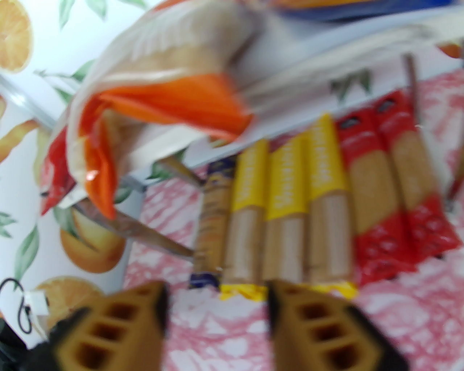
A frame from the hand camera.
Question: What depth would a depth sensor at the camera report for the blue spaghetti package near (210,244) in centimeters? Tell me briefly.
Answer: Depth: 40.1 centimetres.

